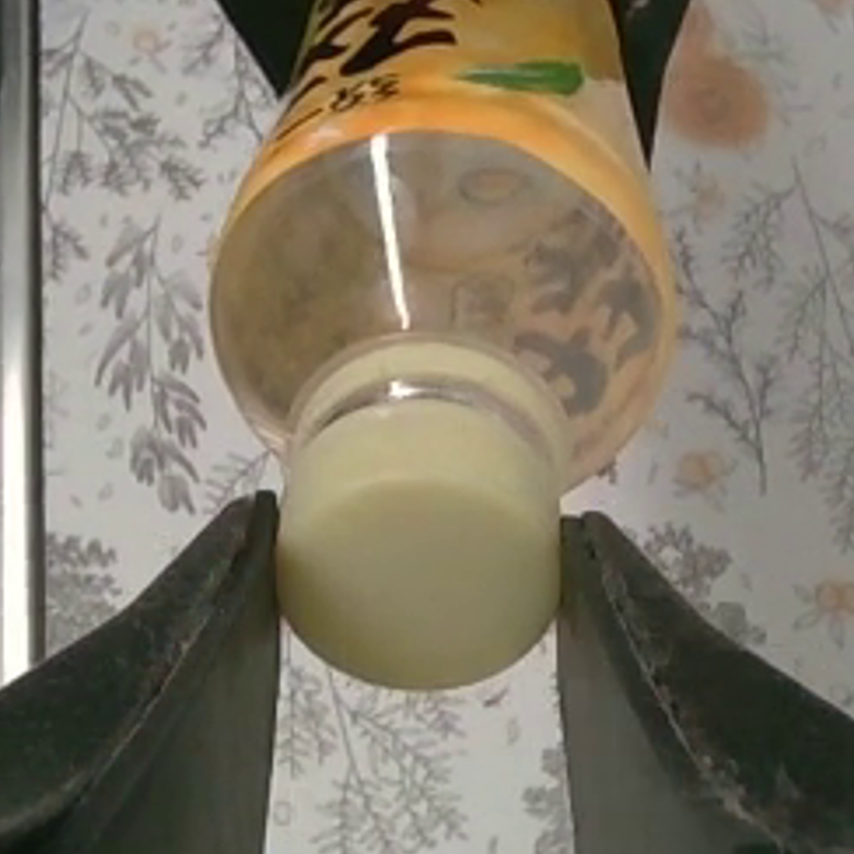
Q: How far does the camera sit from the pale yellow bottle cap?
A: The depth is 13.6cm.
Q: need width of the pale yellow bottle cap
A: Just about 2.8cm.
